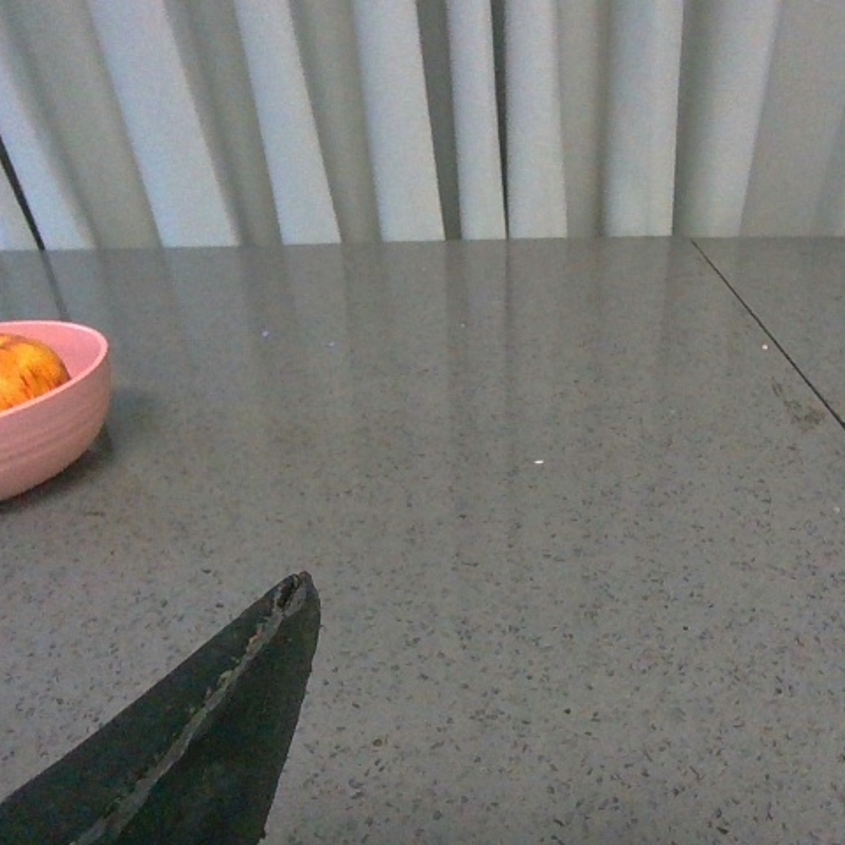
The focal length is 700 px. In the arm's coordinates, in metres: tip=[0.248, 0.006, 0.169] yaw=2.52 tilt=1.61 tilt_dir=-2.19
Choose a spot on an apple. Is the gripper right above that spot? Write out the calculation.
Apple: pixel (7, 370)
Going straight down, the gripper lands: below the picture
Error right in the picture: about -0.259 m
Error up in the picture: about 0.231 m
Picture right, in the arm's axes = (cos(yaw), sin(yaw)) = (cos(2.52), sin(2.52)) = (-0.813, 0.582)
Picture up, in the arm's axes = (-sin(yaw), cos(yaw)) = (-0.582, -0.813)
Move = error right * picture right + error up * picture up = -0.259 * (-0.813, 0.582) + 0.231 * (-0.582, -0.813) = (0.076, -0.339) m
New position = tip + move = (0.248, 0.006) + (0.076, -0.339) = (0.324, -0.333) m
Distance to move = sqrt(0.076^2 + (-0.339)^2) = 0.347 m
Lined up (within 0.02 m)? 0.347 >= 0.02, so no
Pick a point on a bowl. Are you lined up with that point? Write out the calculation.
Bowl: pixel (16, 448)
Going straight down, the gripper lands: below the picture
Error right in the picture: about -0.238 m
Error up in the picture: about 0.193 m
Picture right, in the arm's axes = (cos(yaw), sin(yaw)) = (cos(2.52), sin(2.52)) = (-0.813, 0.582)
Picture up, in the arm's axes = (-sin(yaw), cos(yaw)) = (-0.582, -0.813)
Move = error right * picture right + error up * picture up = -0.238 * (-0.813, 0.582) + 0.193 * (-0.582, -0.813) = (0.081, -0.295) m
New position = tip + move = (0.248, 0.006) + (0.081, -0.295) = (0.329, -0.289) m
Distance to move = sqrt(0.081^2 + (-0.295)^2) = 0.306 m
Lined up (within 0.02 m)? 0.306 >= 0.02, so no
